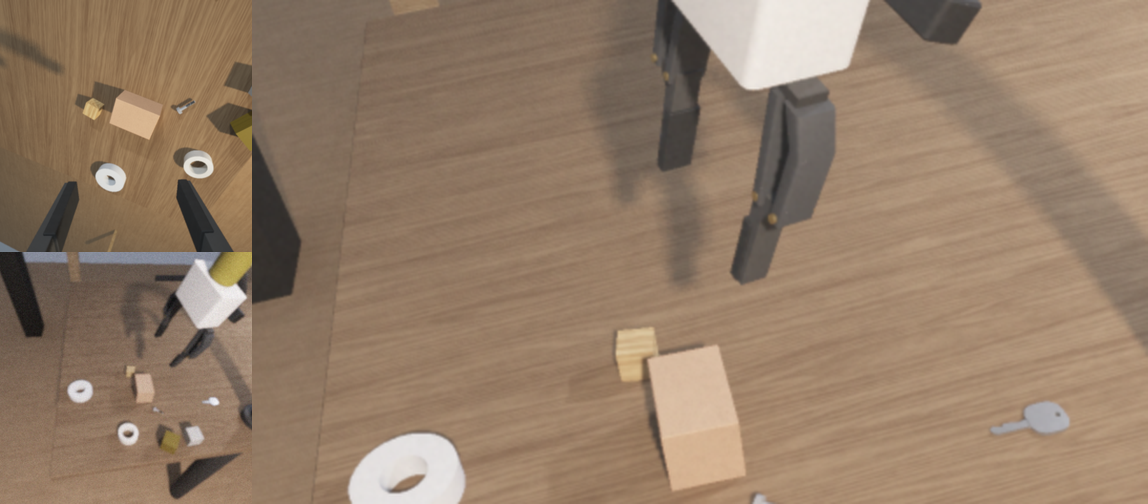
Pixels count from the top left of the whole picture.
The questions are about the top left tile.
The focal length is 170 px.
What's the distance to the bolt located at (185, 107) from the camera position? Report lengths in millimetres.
278mm
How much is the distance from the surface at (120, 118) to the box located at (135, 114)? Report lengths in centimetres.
2.7cm
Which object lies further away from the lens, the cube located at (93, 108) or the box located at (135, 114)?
the cube
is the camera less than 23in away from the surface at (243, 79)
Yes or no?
yes
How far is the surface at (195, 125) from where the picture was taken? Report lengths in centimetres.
29.6cm
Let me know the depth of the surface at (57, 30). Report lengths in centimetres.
28.8cm
